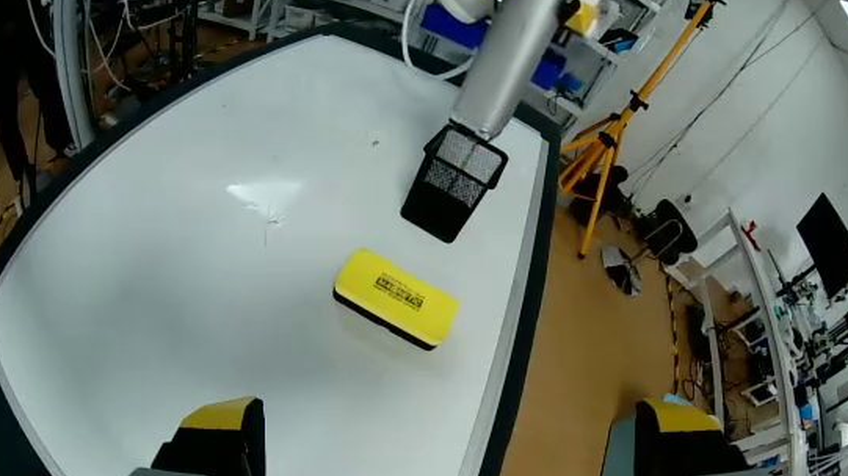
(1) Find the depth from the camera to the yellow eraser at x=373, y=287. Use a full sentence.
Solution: Measured from the camera, the yellow eraser at x=373, y=287 is 28 cm away.
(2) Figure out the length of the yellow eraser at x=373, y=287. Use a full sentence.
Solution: The longest visible dimension of the yellow eraser at x=373, y=287 is 11 cm.
